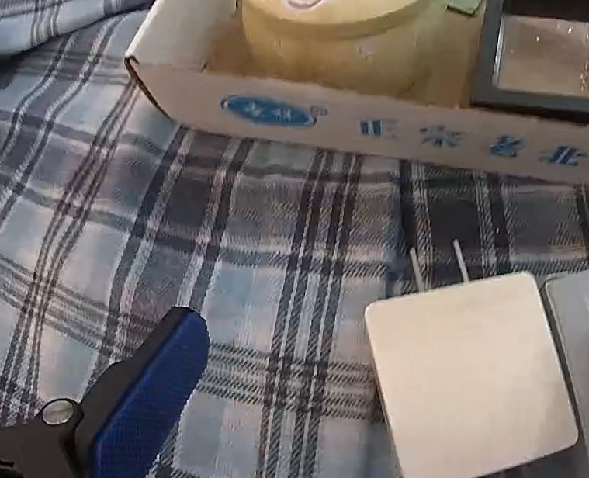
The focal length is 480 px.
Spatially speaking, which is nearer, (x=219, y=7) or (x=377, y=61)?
(x=377, y=61)

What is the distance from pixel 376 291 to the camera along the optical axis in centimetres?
13.9

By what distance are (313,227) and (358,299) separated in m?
0.03

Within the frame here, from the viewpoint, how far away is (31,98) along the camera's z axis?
0.675 ft

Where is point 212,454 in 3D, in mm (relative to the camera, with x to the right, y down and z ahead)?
(-27, 63, 130)

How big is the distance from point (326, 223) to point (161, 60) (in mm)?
80

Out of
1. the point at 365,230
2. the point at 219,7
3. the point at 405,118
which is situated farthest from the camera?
the point at 219,7

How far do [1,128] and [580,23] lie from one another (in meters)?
0.27

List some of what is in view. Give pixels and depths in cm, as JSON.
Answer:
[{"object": "white plug charger", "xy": [472, 395], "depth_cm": 10.4}, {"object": "cardboard box", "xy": [561, 158], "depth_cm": 12.3}, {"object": "grey card", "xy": [588, 362], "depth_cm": 10.1}, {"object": "plaid cloth", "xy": [58, 232], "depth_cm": 17.1}, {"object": "black square case", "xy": [576, 53], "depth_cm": 15.5}]

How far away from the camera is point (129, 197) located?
6.70 inches

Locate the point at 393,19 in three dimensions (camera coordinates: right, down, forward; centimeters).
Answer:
(2.7, -6.3, 12.5)

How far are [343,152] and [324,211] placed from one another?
0.02 meters

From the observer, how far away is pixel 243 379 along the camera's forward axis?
13.8cm

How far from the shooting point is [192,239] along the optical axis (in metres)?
0.16

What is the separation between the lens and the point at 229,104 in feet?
0.48

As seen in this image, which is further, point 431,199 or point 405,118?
point 431,199

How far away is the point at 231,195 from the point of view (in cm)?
16.2

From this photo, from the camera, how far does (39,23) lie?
21.0cm
